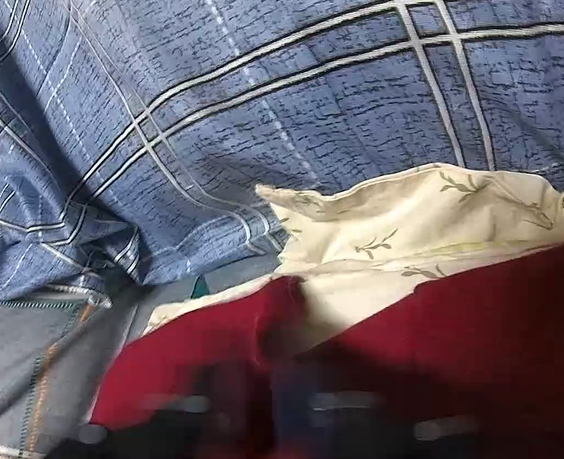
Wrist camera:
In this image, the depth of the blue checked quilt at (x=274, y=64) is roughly 13.7 cm.
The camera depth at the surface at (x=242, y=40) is 13.5 cm.
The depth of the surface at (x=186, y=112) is 16.5 cm.
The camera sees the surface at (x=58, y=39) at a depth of 16.8 cm.
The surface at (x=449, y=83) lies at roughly 11.5 cm from the camera.
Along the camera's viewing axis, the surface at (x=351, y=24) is 11.5 cm out.
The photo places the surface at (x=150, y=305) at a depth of 27.8 cm.
